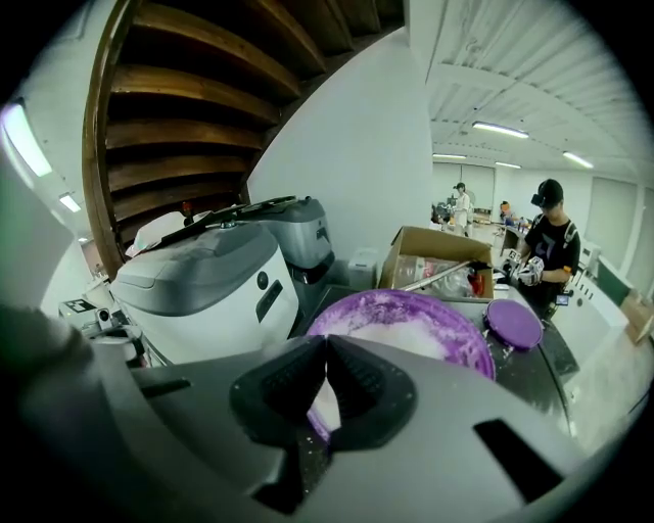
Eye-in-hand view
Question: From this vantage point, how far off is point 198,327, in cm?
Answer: 24.8 centimetres

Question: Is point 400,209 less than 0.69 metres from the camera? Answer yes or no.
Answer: no

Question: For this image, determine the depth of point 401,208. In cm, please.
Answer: 112.4 centimetres

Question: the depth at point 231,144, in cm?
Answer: 88.8 centimetres

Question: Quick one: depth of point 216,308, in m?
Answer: 0.276 metres

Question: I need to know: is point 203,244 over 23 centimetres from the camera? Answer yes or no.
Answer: yes

